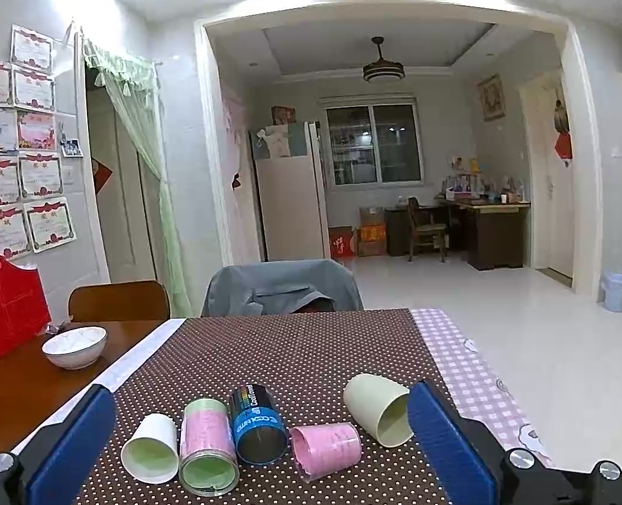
What is the distance between the camera and the point at <333, 204>?
A. 501 centimeters
B. 351 centimeters
-> A.
Camera distance of the point at <144, 257>?
A. 169 centimeters
B. 264 centimeters
-> B.
So how far away from us is the point at <454, 91> in this picture?
A. 252 centimeters
B. 848 centimeters
C. 137 centimeters
D. 462 centimeters
-> D.
Is the point at <181, 33> in excess of 100 centimeters from the lens?
A. Yes
B. No
-> A.
So how far away from us is the point at <479, 495> in this picture?
A. 4 centimeters
B. 7 centimeters
C. 11 centimeters
-> B.
Camera-to-point at <213, 321> range?
A. 243 centimeters
B. 93 centimeters
C. 150 centimeters
-> B.
Let me know the depth of the point at <298, 181>.
A. 769 centimeters
B. 418 centimeters
C. 227 centimeters
-> B.
